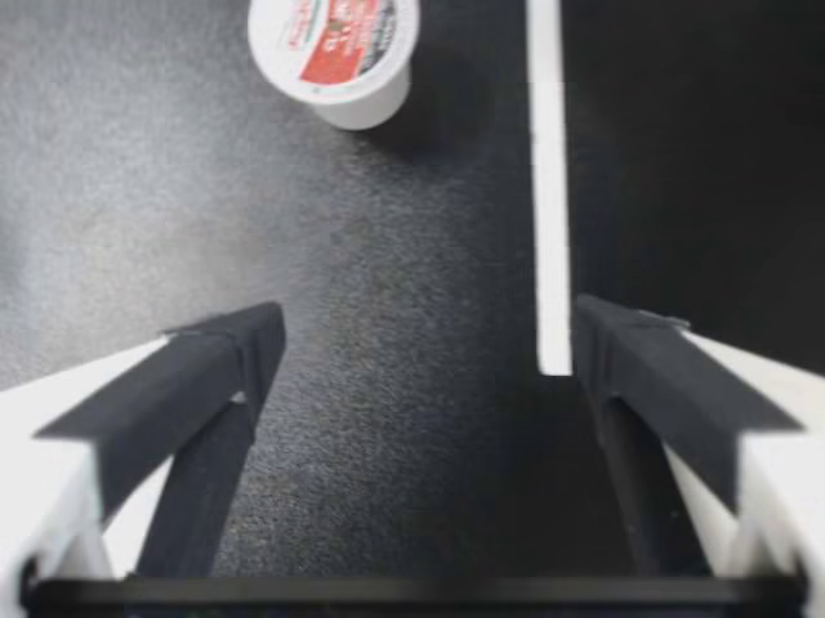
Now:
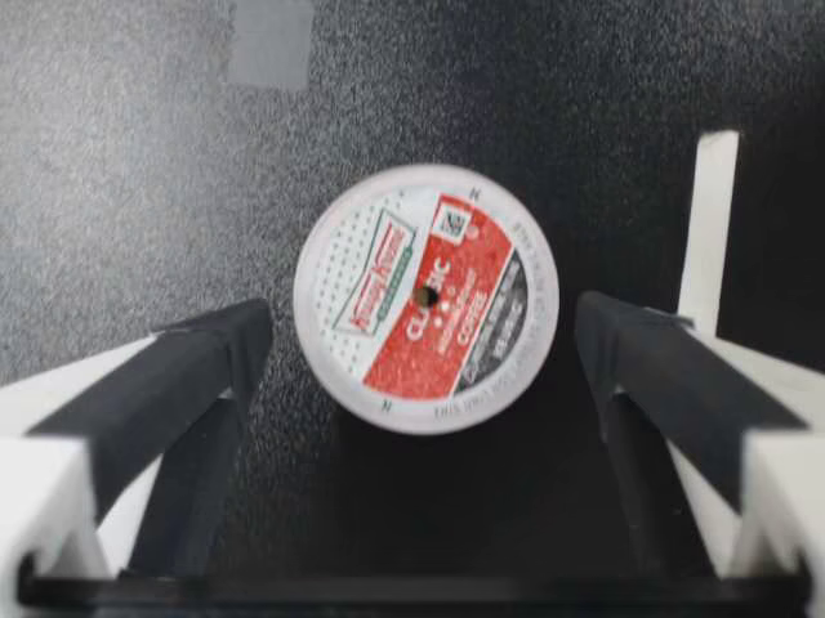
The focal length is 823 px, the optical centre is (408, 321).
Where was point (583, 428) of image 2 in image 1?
[476, 142]
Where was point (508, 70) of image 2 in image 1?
out of view
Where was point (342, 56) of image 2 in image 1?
out of view
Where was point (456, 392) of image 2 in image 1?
[362, 73]
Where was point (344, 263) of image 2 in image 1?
[282, 5]
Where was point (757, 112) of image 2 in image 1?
out of view
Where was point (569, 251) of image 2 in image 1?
[449, 22]
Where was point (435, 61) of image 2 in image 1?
out of view
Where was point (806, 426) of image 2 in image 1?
on the gripper
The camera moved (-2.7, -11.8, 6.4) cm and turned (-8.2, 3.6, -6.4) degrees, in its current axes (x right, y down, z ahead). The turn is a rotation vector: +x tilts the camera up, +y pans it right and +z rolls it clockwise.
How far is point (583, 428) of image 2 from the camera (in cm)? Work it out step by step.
In image 1: (476, 142)
Lens distortion: small
With the camera's turn undone = (476, 142) rotated by (8.2, -3.6, 6.4) degrees = (453, 21)
Parallax in y = 21 − 428 = -407 px
Pixels from centre = 21 − 321 = -300 px
Depth = (focal length × move down − pixels from centre × move ahead) / parallax = (823 × (-11.8) − (-300) × 6.4) / (-407) = (-9711.4 − (-1920)) / (-407) = -7791.4 / (-407) = 19.1 cm
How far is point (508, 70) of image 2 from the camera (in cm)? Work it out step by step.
In image 1: out of view, so can't triangulate
Depth ≈ 18.5 cm
